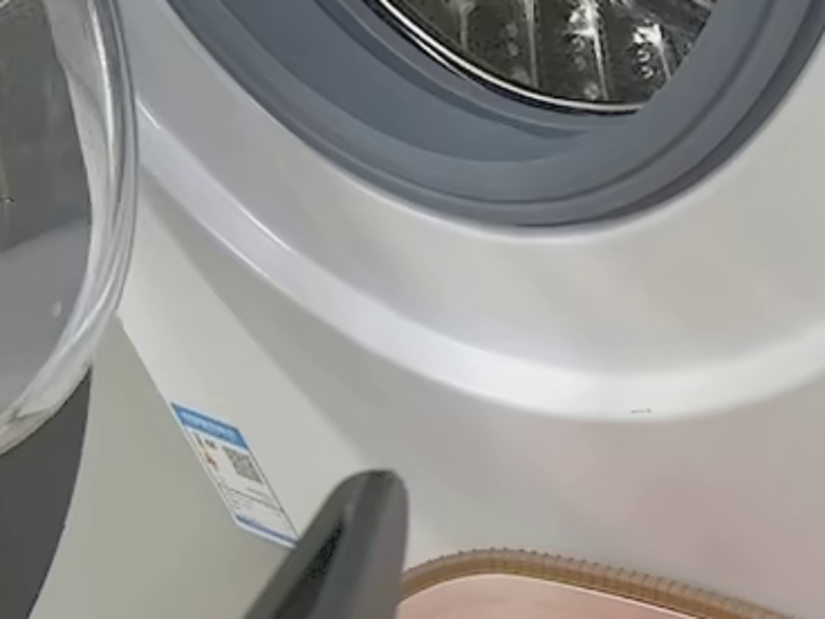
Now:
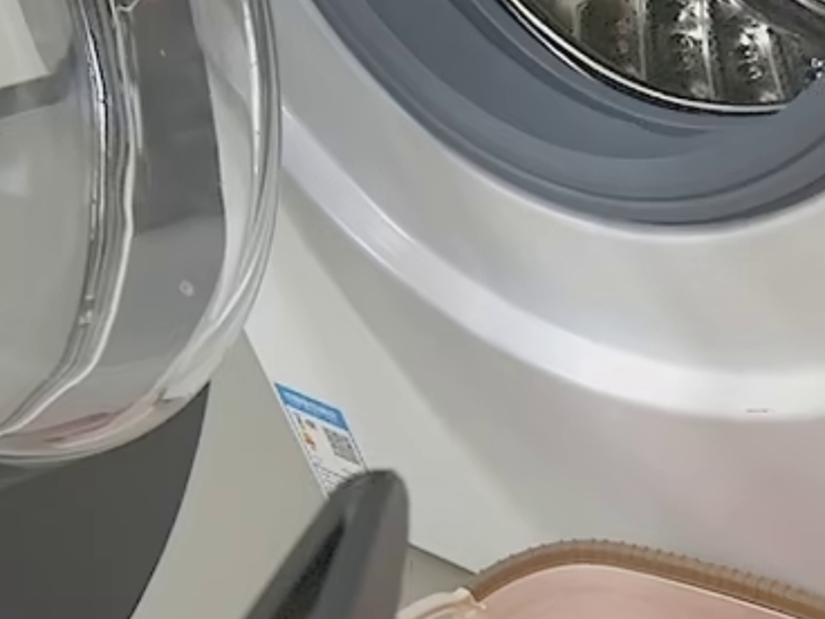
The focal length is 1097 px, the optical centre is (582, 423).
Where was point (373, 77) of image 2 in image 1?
[243, 87]
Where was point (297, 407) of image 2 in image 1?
[194, 426]
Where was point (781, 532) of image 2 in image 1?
[677, 533]
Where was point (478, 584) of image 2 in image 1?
hidden
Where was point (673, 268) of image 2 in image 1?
[553, 270]
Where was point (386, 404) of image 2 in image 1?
[283, 420]
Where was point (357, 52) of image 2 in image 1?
[225, 63]
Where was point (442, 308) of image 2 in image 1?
[329, 320]
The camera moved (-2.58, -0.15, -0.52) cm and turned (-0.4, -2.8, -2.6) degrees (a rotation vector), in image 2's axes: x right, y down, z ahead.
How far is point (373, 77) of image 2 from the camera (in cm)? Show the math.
Same point in image 1: (243, 87)
Lens distortion: small
With the camera's turn undone = (243, 87) rotated by (0.4, 2.8, 2.6) degrees = (316, 69)
Shift in x = 316 - 373 = -57 px
Pixels from centre = 316 - 582 = -266 px
Depth = (focal length * move right - pixels from centre * move ahead) / shift = (1097 * (-2.58) - (-266) * (-0.52)) / (-57) = (-2830.26 - 138.32) / (-57) = -2968.58 / (-57) = 52.1 cm
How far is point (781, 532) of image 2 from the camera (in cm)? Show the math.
Same point in image 1: (677, 533)
Lens distortion: small
With the camera's turn undone = (677, 533) rotated by (0.4, 2.8, 2.6) degrees = (726, 531)
Shift in x = 726 - 781 = -55 px
Pixels from centre = 726 - 582 = 144 px
Depth = (focal length * move right - pixels from centre * move ahead) / shift = (1097 * (-2.58) - 144 * (-0.52)) / (-55) = (-2830.26 - (-74.88)) / (-55) = -2755.38 / (-55) = 50.1 cm
